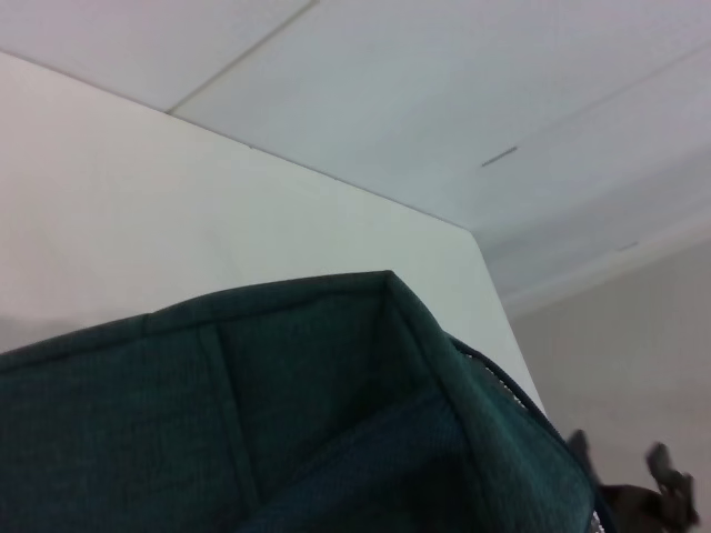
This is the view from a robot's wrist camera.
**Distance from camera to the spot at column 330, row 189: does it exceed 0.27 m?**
yes

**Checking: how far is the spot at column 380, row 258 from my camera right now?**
0.710 m

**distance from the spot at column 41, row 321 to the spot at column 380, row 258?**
0.412 m

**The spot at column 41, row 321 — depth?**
0.345 m

